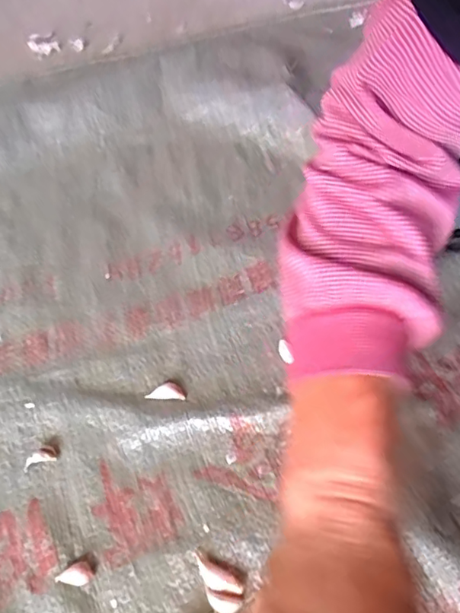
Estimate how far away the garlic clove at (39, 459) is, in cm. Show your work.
Edges: (23, 465), (59, 453)
Physical size ≈ 2.6 cm
Size in pixels = √((59 - 23)² + (465 - 453)²) = 38 px
Focal length ≈ 570 px
Distance from the camera = focal length × physical size / size in pixels = 570 × 2.6 / 38 = 39.0 cm
